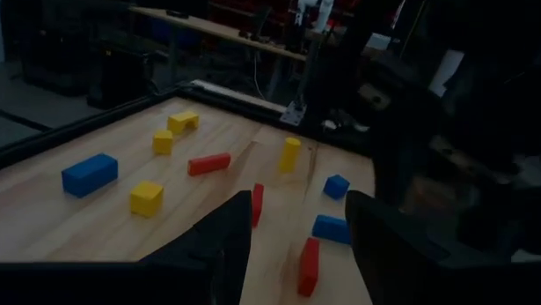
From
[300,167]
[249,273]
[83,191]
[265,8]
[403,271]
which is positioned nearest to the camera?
[403,271]

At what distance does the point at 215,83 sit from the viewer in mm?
3456

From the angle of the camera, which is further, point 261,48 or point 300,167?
point 261,48

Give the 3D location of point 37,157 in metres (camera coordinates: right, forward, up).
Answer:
(-0.333, 0.407, -0.007)

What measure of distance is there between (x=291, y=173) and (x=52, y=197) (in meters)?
0.364

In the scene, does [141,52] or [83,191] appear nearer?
[83,191]

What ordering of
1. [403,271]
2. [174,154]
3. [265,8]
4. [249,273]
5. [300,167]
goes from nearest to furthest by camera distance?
[403,271], [249,273], [174,154], [300,167], [265,8]

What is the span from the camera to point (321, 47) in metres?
2.507

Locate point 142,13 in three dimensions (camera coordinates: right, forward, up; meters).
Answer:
(-1.319, 2.931, 1.423)

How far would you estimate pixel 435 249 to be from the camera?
0.202ft

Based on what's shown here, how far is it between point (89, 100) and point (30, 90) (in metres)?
0.498

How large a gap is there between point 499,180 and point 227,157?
1.254 feet

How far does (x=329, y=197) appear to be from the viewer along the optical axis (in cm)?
49.8

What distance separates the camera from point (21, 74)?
259.4cm

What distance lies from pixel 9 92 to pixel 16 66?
2.140 ft

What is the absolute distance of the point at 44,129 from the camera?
1.942 m

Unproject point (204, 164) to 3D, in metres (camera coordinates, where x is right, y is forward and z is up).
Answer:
(-0.107, 0.465, -0.019)

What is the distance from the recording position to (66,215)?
33.1 cm

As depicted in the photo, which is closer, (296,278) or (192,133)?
(296,278)

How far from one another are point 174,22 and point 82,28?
796mm

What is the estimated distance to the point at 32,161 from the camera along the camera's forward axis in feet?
1.301

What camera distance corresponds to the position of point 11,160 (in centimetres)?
38.1

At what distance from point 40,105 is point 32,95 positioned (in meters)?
0.198
